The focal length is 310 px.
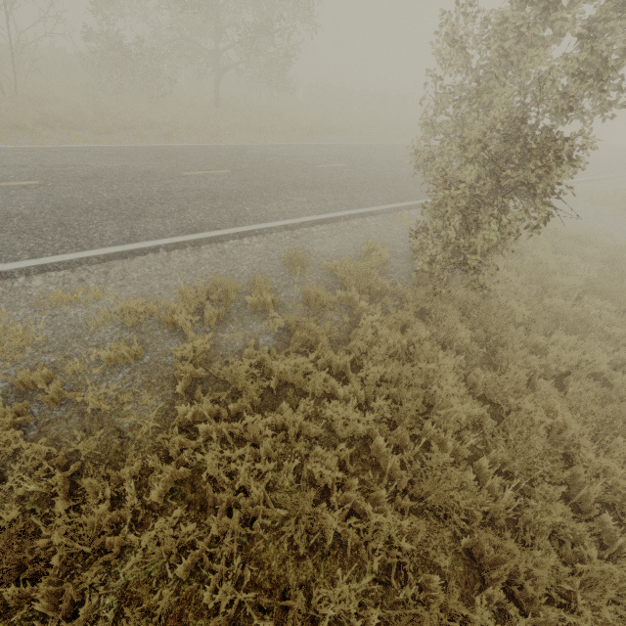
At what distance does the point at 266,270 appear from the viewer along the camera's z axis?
671 cm

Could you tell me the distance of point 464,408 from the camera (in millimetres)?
4199

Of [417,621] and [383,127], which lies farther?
[383,127]

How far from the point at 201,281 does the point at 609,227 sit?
620 inches

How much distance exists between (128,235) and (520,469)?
26.2 feet

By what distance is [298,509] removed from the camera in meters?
3.27

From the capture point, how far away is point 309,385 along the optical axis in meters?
4.53

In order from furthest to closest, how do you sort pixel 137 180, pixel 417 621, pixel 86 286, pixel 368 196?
1. pixel 368 196
2. pixel 137 180
3. pixel 86 286
4. pixel 417 621

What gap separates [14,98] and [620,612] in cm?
2235

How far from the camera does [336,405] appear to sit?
4.44 meters

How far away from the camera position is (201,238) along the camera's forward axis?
7.09 metres

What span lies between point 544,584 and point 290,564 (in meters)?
2.41

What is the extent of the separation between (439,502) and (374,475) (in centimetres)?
77

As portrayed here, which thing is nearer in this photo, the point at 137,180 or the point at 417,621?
the point at 417,621

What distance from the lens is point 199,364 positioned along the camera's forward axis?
4543 mm

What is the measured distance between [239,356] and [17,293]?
152 inches

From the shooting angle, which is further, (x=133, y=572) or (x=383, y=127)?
(x=383, y=127)

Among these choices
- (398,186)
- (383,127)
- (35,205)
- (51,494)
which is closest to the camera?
(51,494)

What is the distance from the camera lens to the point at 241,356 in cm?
489

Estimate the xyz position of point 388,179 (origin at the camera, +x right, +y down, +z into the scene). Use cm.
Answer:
(294, -517, 1212)

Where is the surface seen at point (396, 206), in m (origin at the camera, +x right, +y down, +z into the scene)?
(2.75, -3.49, 10.30)

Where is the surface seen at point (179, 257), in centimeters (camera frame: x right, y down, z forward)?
(-281, -116, 658)

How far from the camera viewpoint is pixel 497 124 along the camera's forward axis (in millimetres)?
4535
